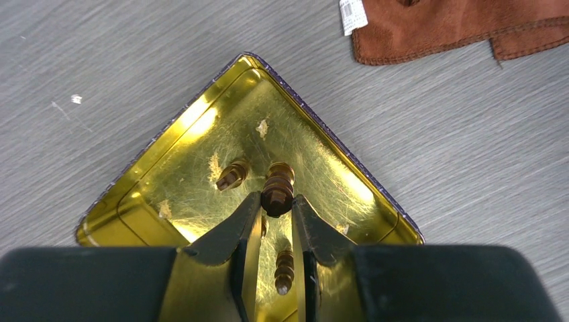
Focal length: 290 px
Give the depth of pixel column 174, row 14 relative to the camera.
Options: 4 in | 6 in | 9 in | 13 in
9 in
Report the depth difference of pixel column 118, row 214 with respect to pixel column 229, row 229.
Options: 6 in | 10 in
6 in
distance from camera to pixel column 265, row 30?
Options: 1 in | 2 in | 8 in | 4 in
8 in
